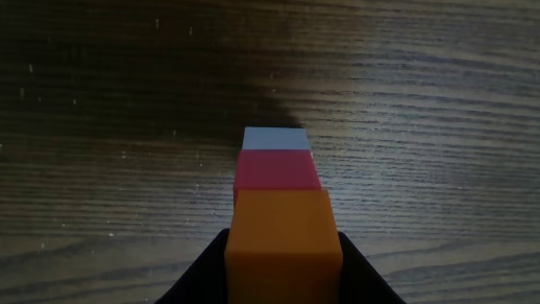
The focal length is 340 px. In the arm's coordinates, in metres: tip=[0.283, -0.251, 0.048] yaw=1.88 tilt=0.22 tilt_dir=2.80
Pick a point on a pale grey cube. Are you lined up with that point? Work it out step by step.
Pale grey cube: at (273, 139)
Spot straight below the gripper: (279, 251)
Offset right in the image ≈ 0.001 m
Offset up in the image ≈ 0.019 m
Image right, in the arm's axes = (cos(yaw), sin(yaw)) = (cos(1.88), sin(1.88)) = (-0.304, 0.953)
Image up, in the arm's axes = (-sin(yaw), cos(yaw)) = (-0.953, -0.304)
Move = offset right × image right + offset up × image up = 0.001 × (-0.304, 0.953) + 0.019 × (-0.953, -0.304) = (-0.018, -0.005) m
Goal = tip + move = (0.283, -0.251) + (-0.018, -0.005) = (0.265, -0.256) m
Distance to move = √((-0.018)² + (-0.005)²) = 0.019 m
Lined up (within 0.02 m)? 0.019 < 0.02, so yes
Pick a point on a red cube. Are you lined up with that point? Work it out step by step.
Red cube: at (276, 169)
Spot straight below the gripper: (279, 251)
Offset right in the image ≈ 0.000 m
Offset up in the image ≈ 0.018 m
Image right, in the arm's axes = (cos(yaw), sin(yaw)) = (cos(1.88), sin(1.88)) = (-0.304, 0.953)
Image up, in the arm's axes = (-sin(yaw), cos(yaw)) = (-0.953, -0.304)
Move = offset right × image right + offset up × image up = 0.000 × (-0.304, 0.953) + 0.018 × (-0.953, -0.304) = (-0.017, -0.005) m
Goal = tip + move = (0.283, -0.251) + (-0.017, -0.005) = (0.266, -0.256) m
Distance to move = √((-0.017)² + (-0.005)²) = 0.018 m
Lined up (within 0.02 m)? 0.018 < 0.02, so yes
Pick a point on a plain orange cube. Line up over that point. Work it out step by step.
Plain orange cube: at (283, 230)
Spot straight below the gripper: (279, 251)
Offset right in the image ≈ 0.001 m
Offset up in the image ≈ 0.016 m
Image right, in the arm's axes = (cos(yaw), sin(yaw)) = (cos(1.88), sin(1.88)) = (-0.304, 0.953)
Image up, in the arm's axes = (-sin(yaw), cos(yaw)) = (-0.953, -0.304)
Move = offset right × image right + offset up × image up = 0.001 × (-0.304, 0.953) + 0.016 × (-0.953, -0.304) = (-0.016, -0.004) m
Goal = tip + move = (0.283, -0.251) + (-0.016, -0.004) = (0.267, -0.255) m
Distance to move = √((-0.016)² + (-0.004)²) = 0.016 m
Lined up before moving (within 0.02 m)? 0.016 < 0.02, so yes
